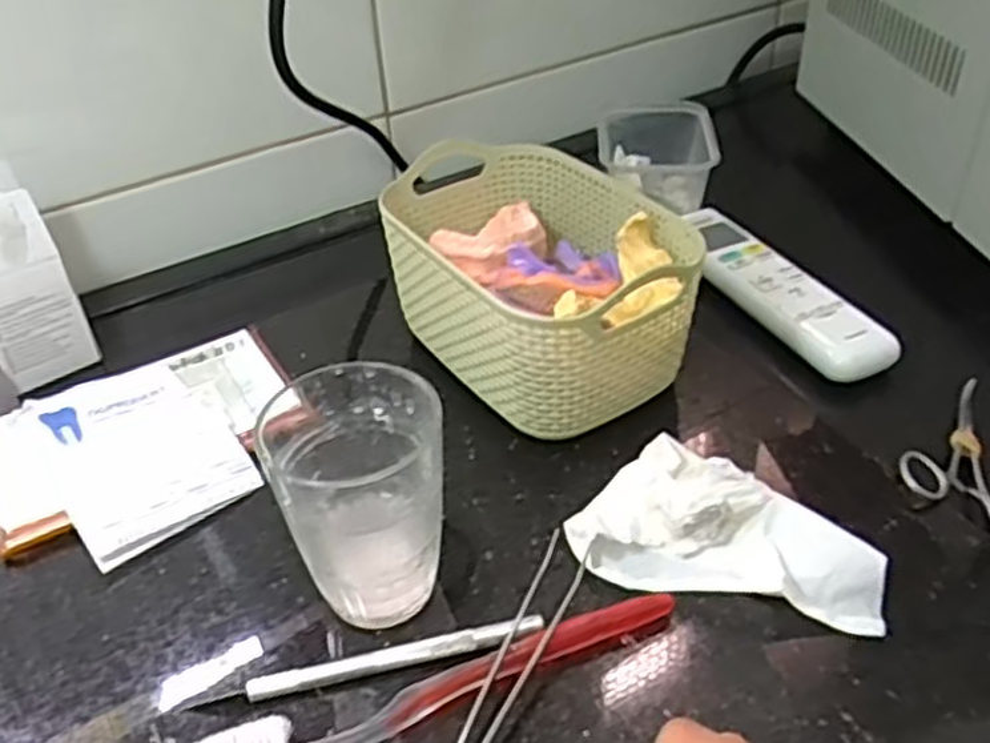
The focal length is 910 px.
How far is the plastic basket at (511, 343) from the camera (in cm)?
48.3
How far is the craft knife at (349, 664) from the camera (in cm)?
35.1
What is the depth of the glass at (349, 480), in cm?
36.4
